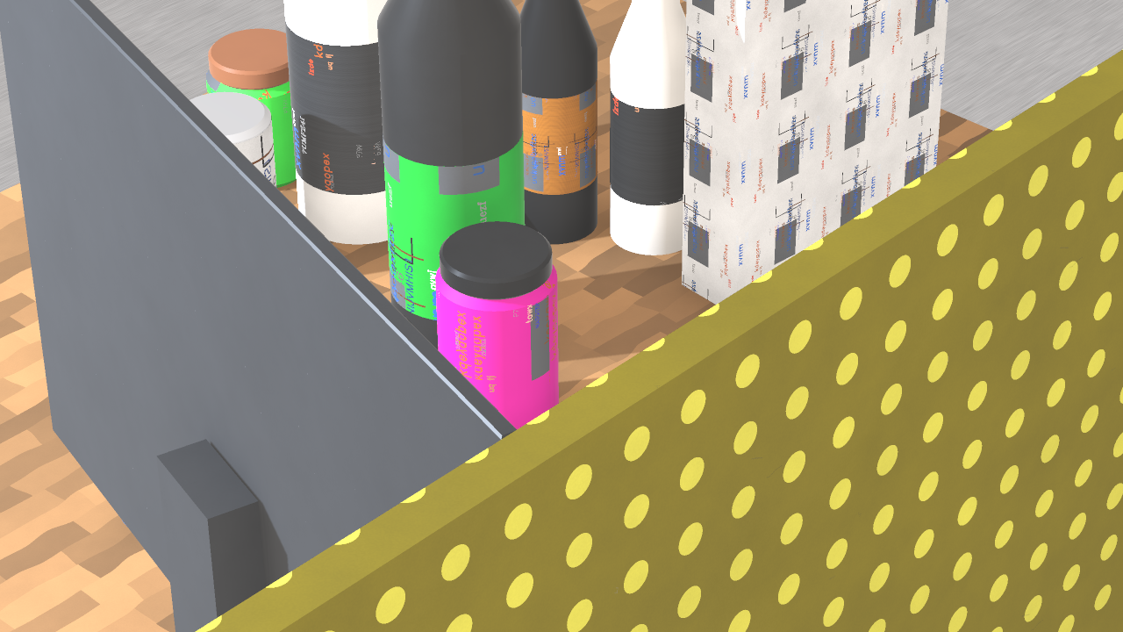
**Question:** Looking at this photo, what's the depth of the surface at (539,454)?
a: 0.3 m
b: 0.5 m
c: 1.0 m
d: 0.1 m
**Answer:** c

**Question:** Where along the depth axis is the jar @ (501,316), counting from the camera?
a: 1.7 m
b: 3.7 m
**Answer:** a

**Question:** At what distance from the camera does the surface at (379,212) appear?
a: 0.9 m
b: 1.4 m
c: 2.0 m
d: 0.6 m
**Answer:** c

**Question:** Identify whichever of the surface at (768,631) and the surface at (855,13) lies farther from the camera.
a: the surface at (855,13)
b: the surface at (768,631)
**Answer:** a

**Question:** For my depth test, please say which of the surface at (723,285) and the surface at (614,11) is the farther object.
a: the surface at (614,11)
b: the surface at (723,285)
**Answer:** a

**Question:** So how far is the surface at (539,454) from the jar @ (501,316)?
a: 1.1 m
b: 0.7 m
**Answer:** b

